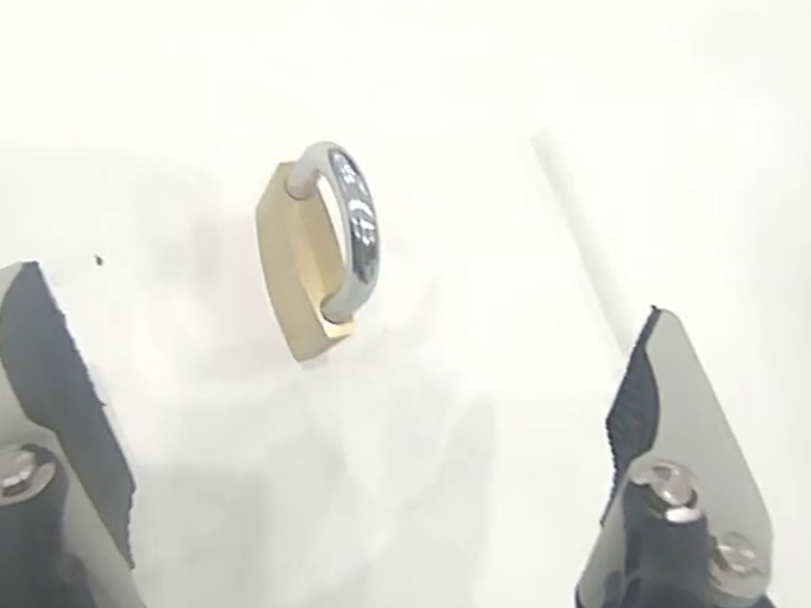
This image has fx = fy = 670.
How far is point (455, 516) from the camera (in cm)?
18.7
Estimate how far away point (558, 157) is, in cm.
23.0
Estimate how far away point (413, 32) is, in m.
0.225
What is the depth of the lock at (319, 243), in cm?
16.5
